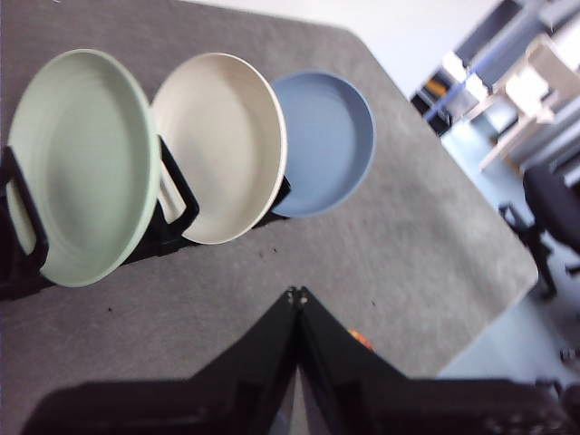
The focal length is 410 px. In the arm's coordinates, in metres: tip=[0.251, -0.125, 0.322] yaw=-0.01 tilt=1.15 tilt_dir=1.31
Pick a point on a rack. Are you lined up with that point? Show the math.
Rack: at (23, 280)
Where the gripper would land if lowered straight down: below the picture
Offset right in the picture ≈ -0.120 m
Offset up in the picture ≈ 0.146 m
Picture right, in the arm's axes = (cos(yaw), sin(yaw)) = (cos(-0.01), sin(-0.01)) = (1.000, -0.010)
Picture up, in the arm's axes = (-sin(yaw), cos(yaw)) = (0.010, 1.000)
Move = offset right × picture right + offset up × picture up = -0.120 × (1.000, -0.010) + 0.146 × (0.010, 1.000) = (-0.119, 0.147) m
Target = tip + move = (0.251, -0.125) + (-0.119, 0.147) = (0.132, 0.022) m
Length of the move = √((-0.119)² + 0.147²) = 0.189 m
Lined up (within 0.02 m)? 0.189 ≥ 0.02, so no
